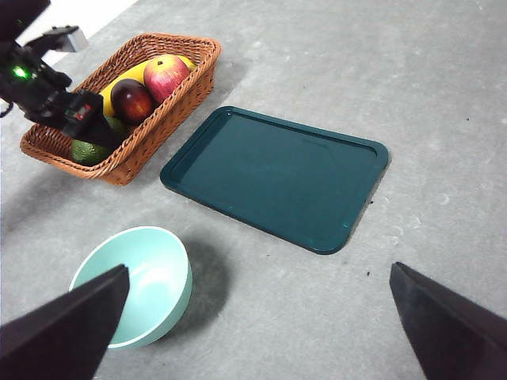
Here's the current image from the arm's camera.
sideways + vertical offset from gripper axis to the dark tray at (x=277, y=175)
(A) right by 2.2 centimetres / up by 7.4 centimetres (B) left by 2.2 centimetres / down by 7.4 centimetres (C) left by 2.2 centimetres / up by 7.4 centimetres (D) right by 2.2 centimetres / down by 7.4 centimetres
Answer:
D
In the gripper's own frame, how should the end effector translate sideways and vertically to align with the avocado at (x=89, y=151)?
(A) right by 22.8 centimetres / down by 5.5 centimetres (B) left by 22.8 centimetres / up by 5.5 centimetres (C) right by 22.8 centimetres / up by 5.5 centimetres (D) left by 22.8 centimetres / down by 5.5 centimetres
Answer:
D
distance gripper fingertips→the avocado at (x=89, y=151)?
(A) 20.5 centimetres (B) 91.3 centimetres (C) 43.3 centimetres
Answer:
C
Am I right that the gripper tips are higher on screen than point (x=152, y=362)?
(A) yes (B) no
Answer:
A
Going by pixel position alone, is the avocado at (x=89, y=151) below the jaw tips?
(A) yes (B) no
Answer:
B
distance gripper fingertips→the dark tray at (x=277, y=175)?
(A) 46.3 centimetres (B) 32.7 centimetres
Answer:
B
